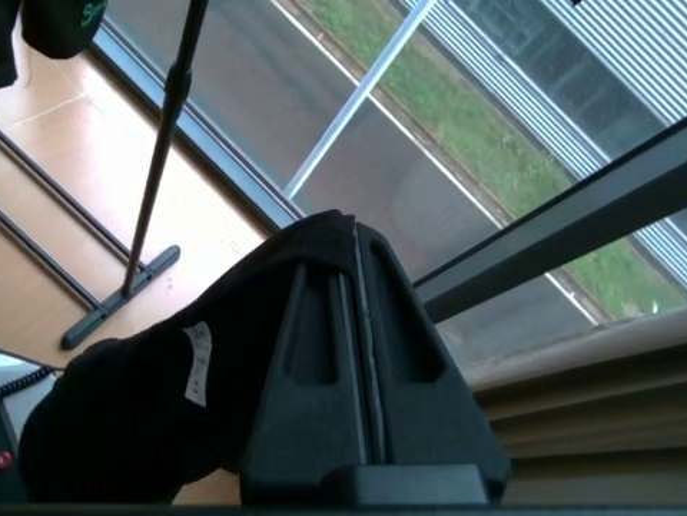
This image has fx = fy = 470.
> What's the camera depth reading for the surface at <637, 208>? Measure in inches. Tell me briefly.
The surface at <637, 208> sits 30.3 inches from the camera.
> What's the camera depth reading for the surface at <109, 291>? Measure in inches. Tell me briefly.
The surface at <109, 291> sits 46.6 inches from the camera.
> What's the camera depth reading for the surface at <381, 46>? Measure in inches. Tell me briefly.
The surface at <381, 46> sits 40.6 inches from the camera.
